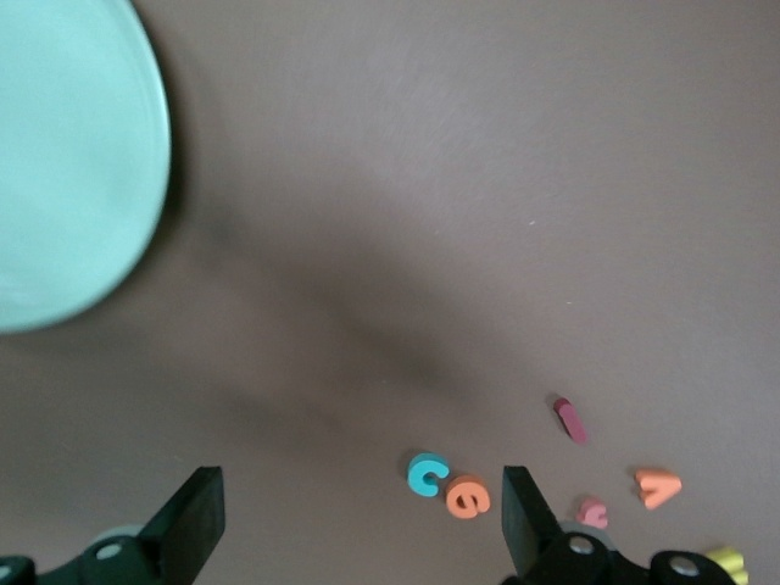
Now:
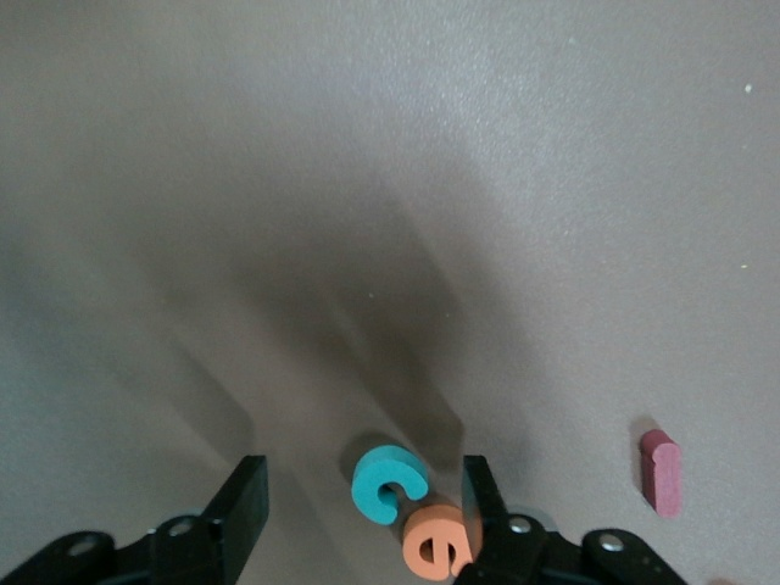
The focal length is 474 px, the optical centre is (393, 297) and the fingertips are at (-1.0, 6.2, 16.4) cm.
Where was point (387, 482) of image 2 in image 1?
[426, 473]
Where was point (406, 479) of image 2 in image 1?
[436, 469]
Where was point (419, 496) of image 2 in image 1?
[445, 475]
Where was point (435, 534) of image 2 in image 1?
[462, 492]
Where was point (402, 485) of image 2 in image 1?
[435, 472]
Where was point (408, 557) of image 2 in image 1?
[451, 508]
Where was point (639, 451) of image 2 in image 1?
[554, 411]
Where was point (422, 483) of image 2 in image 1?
[445, 468]
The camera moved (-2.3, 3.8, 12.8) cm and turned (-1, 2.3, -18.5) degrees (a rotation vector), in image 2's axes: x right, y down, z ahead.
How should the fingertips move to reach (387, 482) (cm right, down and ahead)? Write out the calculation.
In image 1: (426, 473)
Lens distortion: small
Corrected for the turn = (426, 473) rotated by (1, -2.3, 18.5) degrees = (351, 462)
Shift in x = 351 − 387 = -36 px
Pixels from centre = 351 − 393 = -42 px
Depth = (focal length × move right − pixels from centre × move ahead) / shift = (474 × (-2.3) − (-42) × 12.8) / (-36) = (-1090.2 − (-537.6)) / (-36) = -552.6 / (-36) = 15.4 cm
Right of the camera = (x − centre x) × depth / focal length = (387 − 393) × 15.4 / 474 = -0.2 cm
Down from the camera = (y − centre y) × depth / focal length = (482 − 297) × 15.4 / 474 = 6.0 cm
From the fingertips = (right, down, depth) − fingertips = (-0.2, 6.0, 15.4) − (-1.0, 6.2, 16.4) = (0.8, -0.2, -1.0) cm
Between the fingers? yes
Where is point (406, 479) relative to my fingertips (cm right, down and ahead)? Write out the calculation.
In image 1: (436, 469)
Lens distortion: small
Corrected for the turn = (436, 469) rotated by (1, -2.3, 18.5) degrees = (362, 461)
Shift in x = 362 − 406 = -44 px
Pixels from centre = 362 − 393 = -31 px
Depth = (focal length × move right − pixels from centre × move ahead) / shift = (474 × (-2.3) − (-31) × 12.8) / (-44) = (-1090.2 − (-396.8)) / (-44) = -693.4 / (-44) = 15.8 cm
Right of the camera = (x − centre x) × depth / focal length = (406 − 393) × 15.8 / 474 = 0.4 cm
Down from the camera = (y − centre y) × depth / focal length = (479 − 297) × 15.8 / 474 = 6.1 cm
From the fingertips = (right, down, depth) − fingertips = (0.4, 6.1, 15.8) − (-1.0, 6.2, 16.4) = (1.4, -0.1, -0.6) cm
Between the fingers? yes
